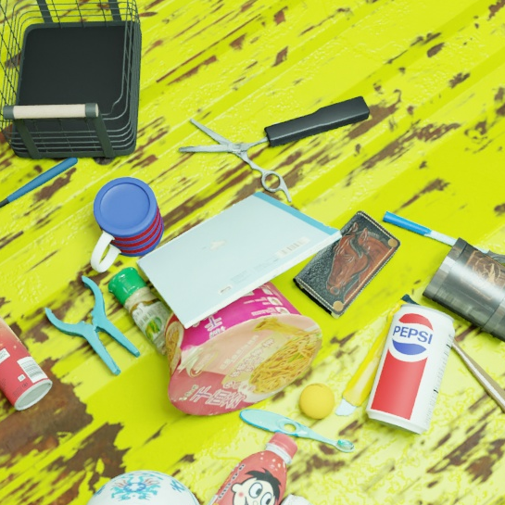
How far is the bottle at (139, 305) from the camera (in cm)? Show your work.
Edges: (108, 282), (165, 352)
Real size ~ 10.7 cm
Size in pixels = sqrt((165 - 108)**2 + (352 - 282)**2) = 90 px
Focal length ~ 850 px
Depth = focal length * real size / size in pixels = 850 * 10.7 / 90 = 101.1 cm
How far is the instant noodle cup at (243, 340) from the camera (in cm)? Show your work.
Edges: (167, 387), (322, 334)
Real size ~ 17.9 cm
Size in pixels = sqrt((322 - 167)**2 + (387 - 334)**2) = 164 px
Depth = focal length * real size / size in pixels = 850 * 17.9 / 164 = 92.8 cm
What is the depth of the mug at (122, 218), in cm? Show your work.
Edges: (106, 183), (106, 271)
Real size ~ 10.6 cm
Size in pixels = 271 - 183 = 88 px
Depth = focal length * real size / size in pixels = 850 * 10.6 / 88 = 102.4 cm
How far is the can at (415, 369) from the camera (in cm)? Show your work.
Edges: (427, 307), (395, 426)
Real size ~ 13.6 cm
Size in pixels = sqrt((427 - 395)**2 + (426 - 307)**2) = 123 px
Depth = focal length * real size / size in pixels = 850 * 13.6 / 123 = 94.0 cm
